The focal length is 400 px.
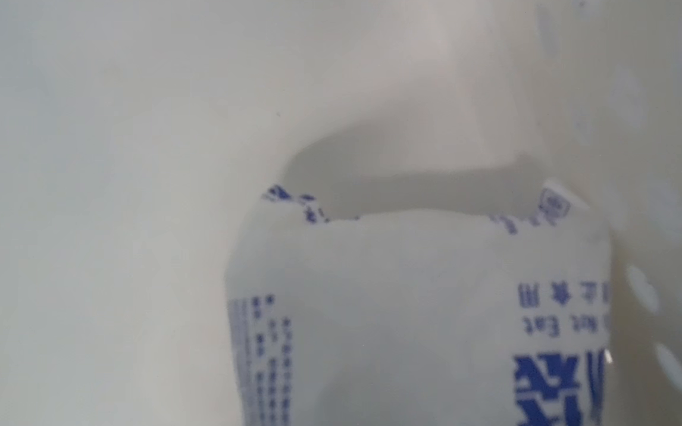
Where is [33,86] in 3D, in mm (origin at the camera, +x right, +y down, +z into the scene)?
(-67, -27, 108)

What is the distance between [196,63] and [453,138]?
0.061 metres

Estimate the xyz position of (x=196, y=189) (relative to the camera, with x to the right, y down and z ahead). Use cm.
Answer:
(-3.2, -0.5, 10.1)

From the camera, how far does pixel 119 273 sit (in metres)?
0.106

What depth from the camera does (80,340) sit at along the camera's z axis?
0.358ft

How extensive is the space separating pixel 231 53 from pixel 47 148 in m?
0.047

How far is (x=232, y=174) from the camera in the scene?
0.326 feet

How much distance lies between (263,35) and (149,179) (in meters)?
0.040

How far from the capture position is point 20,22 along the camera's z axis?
0.355 feet

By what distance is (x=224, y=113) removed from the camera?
3.90 inches

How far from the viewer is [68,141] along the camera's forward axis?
107 mm

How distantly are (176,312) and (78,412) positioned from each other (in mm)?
34

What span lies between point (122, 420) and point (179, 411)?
1.4cm

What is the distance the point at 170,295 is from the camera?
0.341 feet

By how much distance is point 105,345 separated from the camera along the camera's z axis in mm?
108

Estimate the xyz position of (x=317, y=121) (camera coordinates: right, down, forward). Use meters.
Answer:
(-0.004, -0.019, 0.095)

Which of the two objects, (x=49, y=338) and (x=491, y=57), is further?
(x=49, y=338)

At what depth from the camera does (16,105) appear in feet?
0.359

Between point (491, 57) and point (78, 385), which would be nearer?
point (491, 57)

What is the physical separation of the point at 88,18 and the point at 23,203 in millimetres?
42
